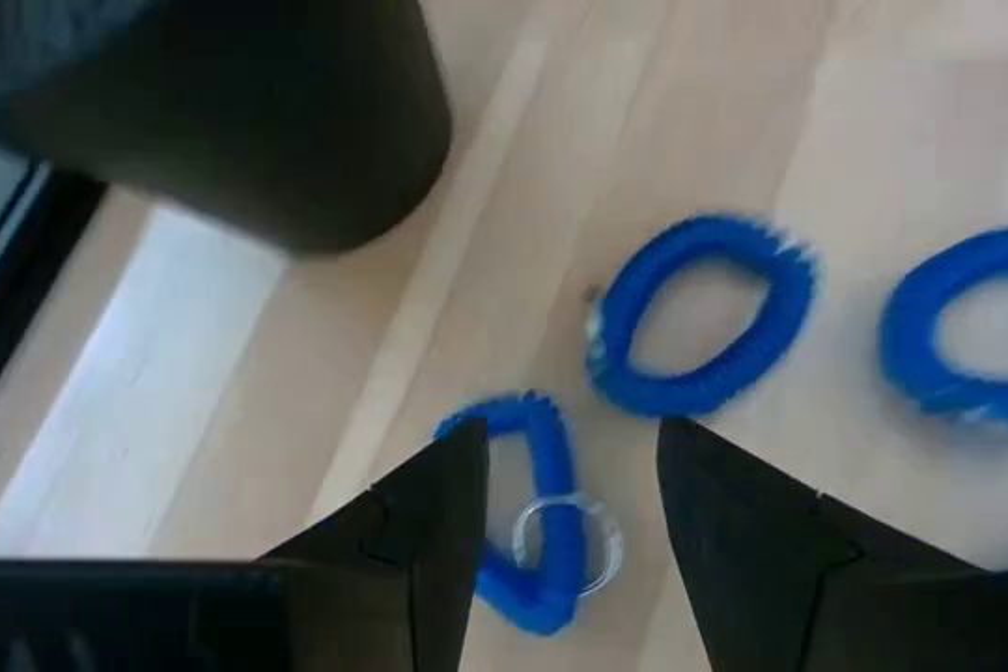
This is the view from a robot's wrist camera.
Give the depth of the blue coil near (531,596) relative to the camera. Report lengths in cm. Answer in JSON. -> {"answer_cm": 13.7}
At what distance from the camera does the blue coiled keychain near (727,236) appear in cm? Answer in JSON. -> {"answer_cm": 15.0}
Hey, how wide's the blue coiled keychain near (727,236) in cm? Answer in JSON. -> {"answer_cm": 5.8}
